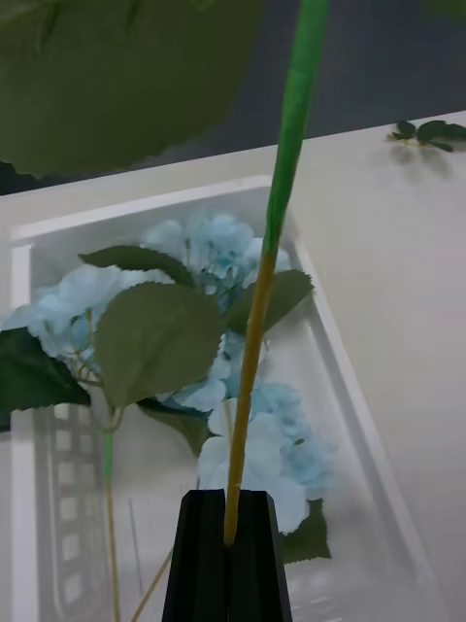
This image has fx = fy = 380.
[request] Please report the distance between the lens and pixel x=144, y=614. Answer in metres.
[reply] 0.302 metres
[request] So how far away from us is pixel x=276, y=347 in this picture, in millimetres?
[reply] 399 millimetres
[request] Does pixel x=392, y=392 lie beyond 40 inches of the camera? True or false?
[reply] False
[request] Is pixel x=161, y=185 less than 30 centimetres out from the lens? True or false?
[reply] False
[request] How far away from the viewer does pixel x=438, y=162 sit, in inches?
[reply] 20.2 inches
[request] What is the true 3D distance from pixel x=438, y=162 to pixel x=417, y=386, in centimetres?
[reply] 31.8 centimetres
